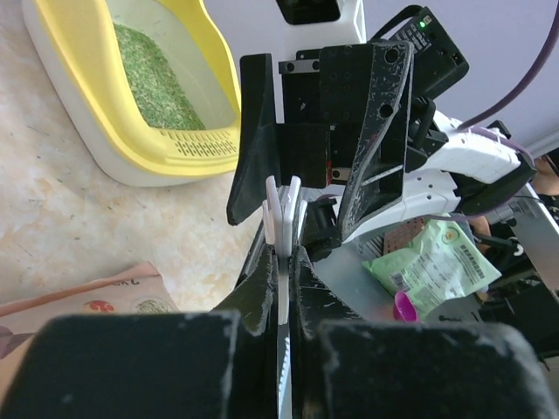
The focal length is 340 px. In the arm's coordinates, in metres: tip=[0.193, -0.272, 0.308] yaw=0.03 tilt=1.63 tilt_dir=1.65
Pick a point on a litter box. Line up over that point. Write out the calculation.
Litter box: pixel (72, 32)
Spot straight below the gripper: (61, 400)
Offset right in the image ≈ -0.174 m, ignoring height (the point only appears right of the landing spot because of the viewpoint)
Offset up in the image ≈ 0.327 m
Image right, in the arm's axes = (cos(yaw), sin(yaw)) = (cos(0.03), sin(0.03)) = (1.000, 0.030)
Image up, in the arm's axes = (-sin(yaw), cos(yaw)) = (-0.030, 1.000)
Move = offset right × image right + offset up × image up = -0.174 × (1.000, 0.030) + 0.327 × (-0.030, 1.000) = (-0.184, 0.322) m
Goal = tip + move = (0.193, -0.272) + (-0.184, 0.322) = (0.009, 0.050) m
Distance to move = √((-0.184)² + 0.322²) = 0.371 m
Lined up to begin with (within 0.02 m)? 0.371 ≥ 0.02, so no
